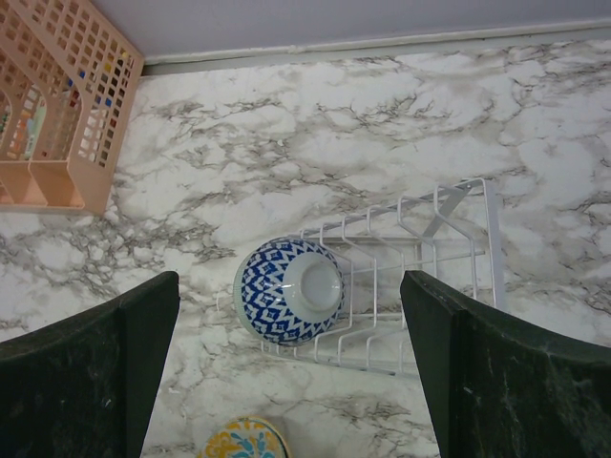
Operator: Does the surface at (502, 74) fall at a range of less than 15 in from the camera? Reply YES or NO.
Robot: NO
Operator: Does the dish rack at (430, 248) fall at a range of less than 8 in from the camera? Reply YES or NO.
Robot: NO
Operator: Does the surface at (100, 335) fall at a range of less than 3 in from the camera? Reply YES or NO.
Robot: NO
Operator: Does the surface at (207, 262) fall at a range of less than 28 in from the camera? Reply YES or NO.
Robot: YES
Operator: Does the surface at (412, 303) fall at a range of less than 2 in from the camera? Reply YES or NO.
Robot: NO
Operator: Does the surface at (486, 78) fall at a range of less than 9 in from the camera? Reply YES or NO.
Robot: NO
